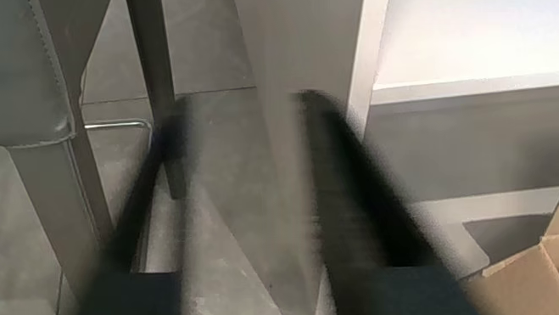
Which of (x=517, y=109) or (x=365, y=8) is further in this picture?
(x=517, y=109)

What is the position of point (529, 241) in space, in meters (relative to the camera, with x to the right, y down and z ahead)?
(0.319, 0.107, 0.764)

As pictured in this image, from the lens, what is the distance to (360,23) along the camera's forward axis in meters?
0.386

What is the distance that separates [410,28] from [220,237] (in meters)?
0.495

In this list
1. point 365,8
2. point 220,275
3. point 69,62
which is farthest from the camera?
point 220,275

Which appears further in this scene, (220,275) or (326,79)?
(220,275)

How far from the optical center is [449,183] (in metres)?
0.818

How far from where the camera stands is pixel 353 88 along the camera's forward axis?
0.425 meters

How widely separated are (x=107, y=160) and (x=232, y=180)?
0.785ft

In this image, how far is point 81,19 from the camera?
313mm

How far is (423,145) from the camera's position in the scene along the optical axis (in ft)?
2.872

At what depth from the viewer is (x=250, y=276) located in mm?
832

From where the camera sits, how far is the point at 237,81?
44.94 inches

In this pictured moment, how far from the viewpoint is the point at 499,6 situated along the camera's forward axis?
1.728 ft

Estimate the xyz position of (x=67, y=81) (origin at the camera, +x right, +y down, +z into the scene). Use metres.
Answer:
(-0.113, -0.040, 0.277)

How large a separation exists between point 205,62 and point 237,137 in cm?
24.7

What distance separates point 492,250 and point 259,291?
31.6cm

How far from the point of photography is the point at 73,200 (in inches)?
12.97

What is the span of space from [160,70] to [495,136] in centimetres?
51.9

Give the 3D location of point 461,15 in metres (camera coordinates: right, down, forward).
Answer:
(0.162, -0.129, 0.514)

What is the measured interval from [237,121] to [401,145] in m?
0.328

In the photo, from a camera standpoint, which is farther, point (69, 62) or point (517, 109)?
point (517, 109)

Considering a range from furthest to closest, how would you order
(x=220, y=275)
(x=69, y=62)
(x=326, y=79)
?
(x=220, y=275) > (x=326, y=79) > (x=69, y=62)
